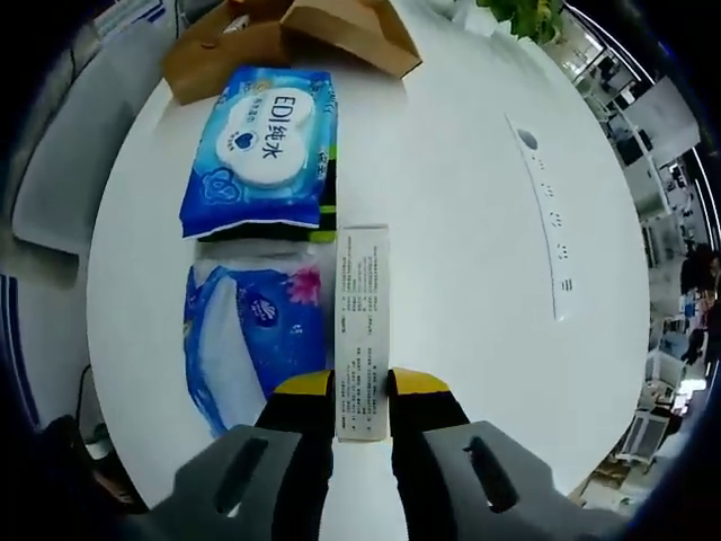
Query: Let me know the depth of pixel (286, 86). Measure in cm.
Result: Pixel (286, 86) sits about 16.5 centimeters away.
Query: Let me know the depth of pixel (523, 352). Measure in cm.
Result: Pixel (523, 352) sits about 18.9 centimeters away.
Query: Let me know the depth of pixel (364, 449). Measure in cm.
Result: Pixel (364, 449) sits about 15.7 centimeters away.
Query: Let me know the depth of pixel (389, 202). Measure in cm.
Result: Pixel (389, 202) sits about 19.7 centimeters away.
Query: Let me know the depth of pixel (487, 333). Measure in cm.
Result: Pixel (487, 333) sits about 18.7 centimeters away.
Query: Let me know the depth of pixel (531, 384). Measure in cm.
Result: Pixel (531, 384) sits about 18.4 centimeters away.
